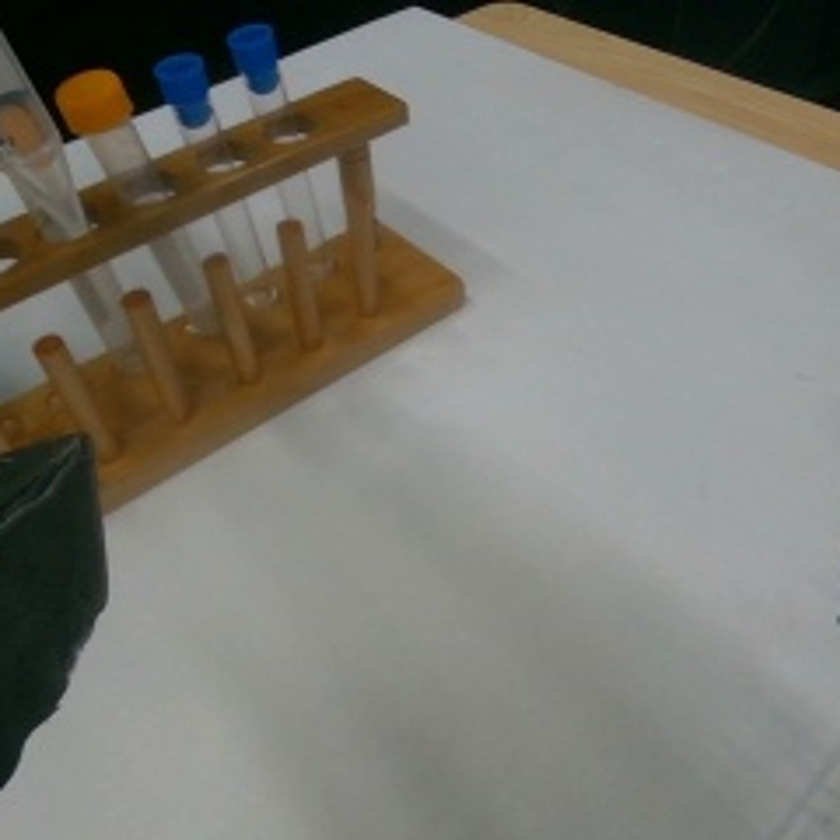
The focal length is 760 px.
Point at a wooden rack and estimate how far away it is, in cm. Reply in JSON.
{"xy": [162, 414], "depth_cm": 29.3}
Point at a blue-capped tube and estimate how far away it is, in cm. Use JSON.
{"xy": [180, 78], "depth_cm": 24.9}
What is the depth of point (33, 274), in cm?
24.3
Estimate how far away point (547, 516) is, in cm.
26.7
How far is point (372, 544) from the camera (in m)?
0.264
